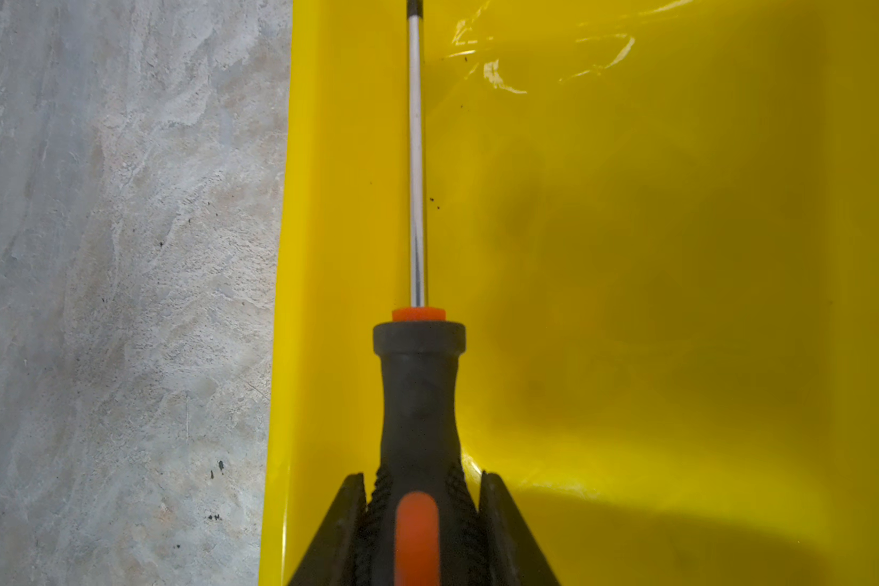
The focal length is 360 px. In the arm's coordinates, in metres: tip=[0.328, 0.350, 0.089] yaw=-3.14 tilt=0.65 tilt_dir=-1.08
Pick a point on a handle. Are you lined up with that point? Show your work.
Handle: pixel (398, 551)
Going straight down, the gripper lands at: (473, 424)
Offset right in the image ≈ 0.004 m
Offset up in the image ≈ 0.000 m
Image right, in the arm's axes = (cos(yaw), sin(yaw)) = (cos(-3.14), sin(-3.14)) = (-1.000, -0.002)
Image up, in the arm's axes = (-sin(yaw), cos(yaw)) = (0.002, -1.000)
Move = offset right × image right + offset up × image up = 0.004 × (-1.000, -0.002) + 0.000 × (0.002, -1.000) = (-0.004, 0.000) m
Goal = tip + move = (0.328, 0.350) + (-0.004, 0.000) = (0.324, 0.350) m
Length of the move = √((-0.004)² + 0.000²) = 0.004 m
Lined up (within 0.02 m)? 0.004 < 0.02, so yes
